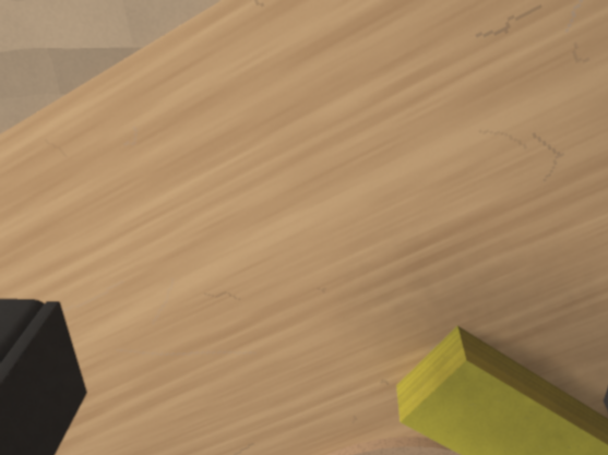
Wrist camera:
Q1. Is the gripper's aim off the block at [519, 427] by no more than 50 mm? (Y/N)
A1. N

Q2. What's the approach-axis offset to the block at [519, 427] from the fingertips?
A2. 47 mm

